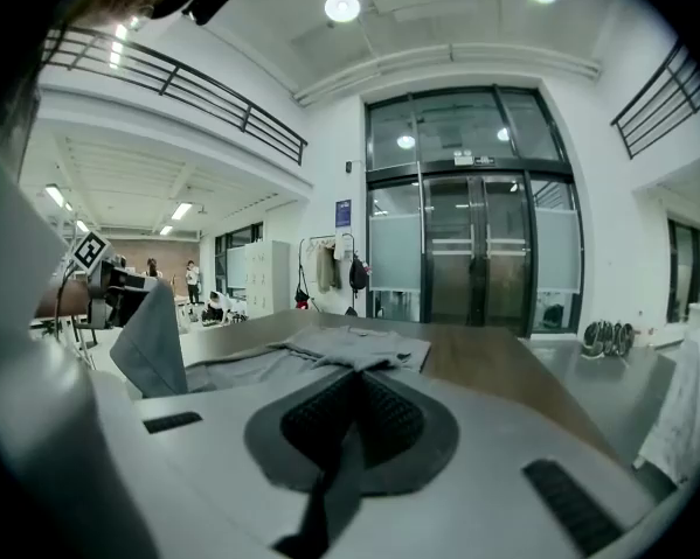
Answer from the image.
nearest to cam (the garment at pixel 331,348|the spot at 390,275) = the garment at pixel 331,348
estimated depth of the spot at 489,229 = 204 cm
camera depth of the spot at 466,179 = 211 cm
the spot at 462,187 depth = 216 cm
